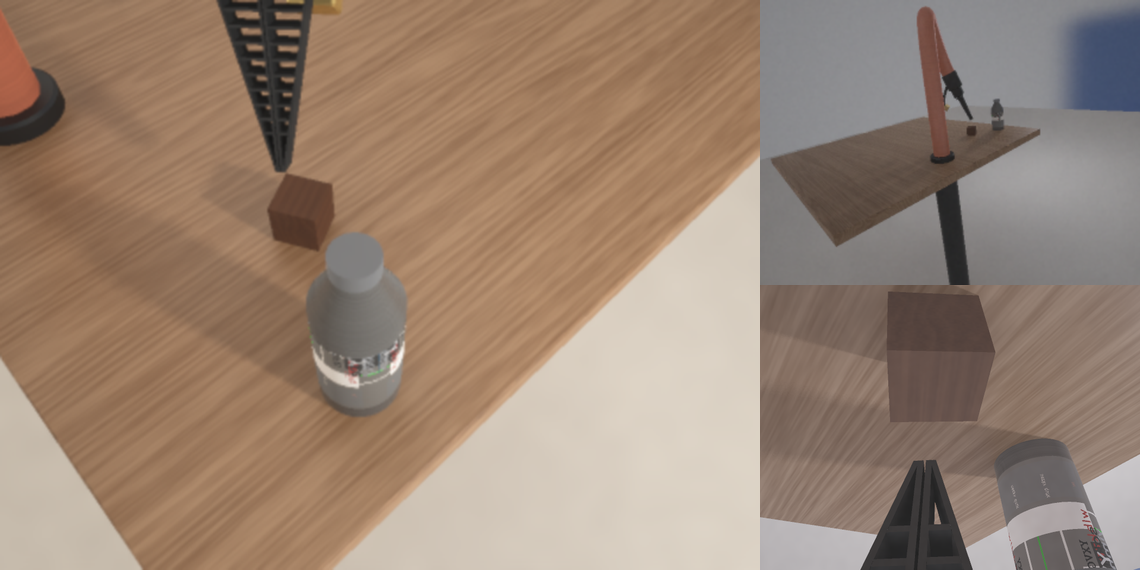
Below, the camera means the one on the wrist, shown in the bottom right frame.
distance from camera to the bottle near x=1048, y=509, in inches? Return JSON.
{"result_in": 8.0}
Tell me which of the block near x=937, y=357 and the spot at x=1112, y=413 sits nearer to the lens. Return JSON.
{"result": "block near x=937, y=357"}
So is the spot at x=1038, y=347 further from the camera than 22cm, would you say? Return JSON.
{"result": false}
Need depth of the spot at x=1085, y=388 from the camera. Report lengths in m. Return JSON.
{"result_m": 0.200}
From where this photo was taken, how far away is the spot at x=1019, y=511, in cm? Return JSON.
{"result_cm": 21.5}
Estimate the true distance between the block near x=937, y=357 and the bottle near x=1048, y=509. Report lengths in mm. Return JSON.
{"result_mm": 131}
